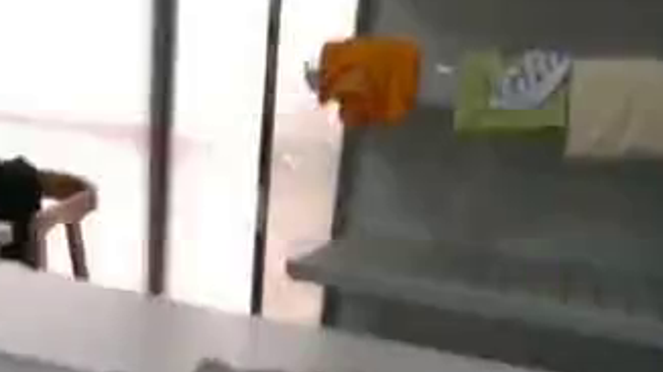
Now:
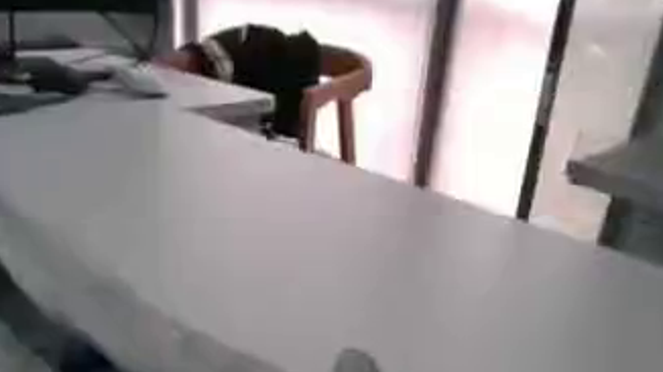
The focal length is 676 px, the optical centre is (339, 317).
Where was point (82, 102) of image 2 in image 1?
out of view
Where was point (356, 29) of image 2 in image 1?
[75, 154]
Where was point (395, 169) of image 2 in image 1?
[129, 281]
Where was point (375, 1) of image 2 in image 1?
[90, 129]
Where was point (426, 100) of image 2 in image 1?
[151, 217]
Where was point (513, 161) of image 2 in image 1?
[239, 266]
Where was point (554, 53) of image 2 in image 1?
[261, 179]
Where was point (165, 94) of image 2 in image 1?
out of view
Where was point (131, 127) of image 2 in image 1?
out of view
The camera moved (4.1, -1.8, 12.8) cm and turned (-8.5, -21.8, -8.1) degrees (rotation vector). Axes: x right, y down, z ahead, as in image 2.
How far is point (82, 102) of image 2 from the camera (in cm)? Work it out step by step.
Same point in image 1: out of view, so can't triangulate
Estimated depth ~ 96.3 cm
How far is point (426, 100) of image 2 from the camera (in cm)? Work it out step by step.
Same point in image 1: (151, 217)
Lens distortion: small
Corrected for the turn = (151, 217) rotated by (8.5, 21.8, 8.1) degrees = (434, 107)
Disparity in x = 434 - 426 = 8 px, too small to triangulate
Estimated depth ~ 197.9 cm
